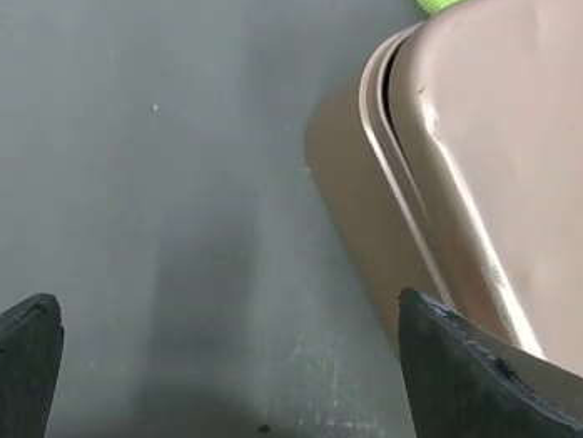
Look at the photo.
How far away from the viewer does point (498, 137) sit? 16.0 centimeters, roughly.
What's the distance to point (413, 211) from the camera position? It's roughly 17.5 centimeters from the lens.
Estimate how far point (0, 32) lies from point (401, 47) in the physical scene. I get 12.7 centimeters.
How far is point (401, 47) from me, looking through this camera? Somewhere near 17.0 centimeters.
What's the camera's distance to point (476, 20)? Point (476, 20) sits about 16.4 centimeters away.
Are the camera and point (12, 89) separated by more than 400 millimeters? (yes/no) no
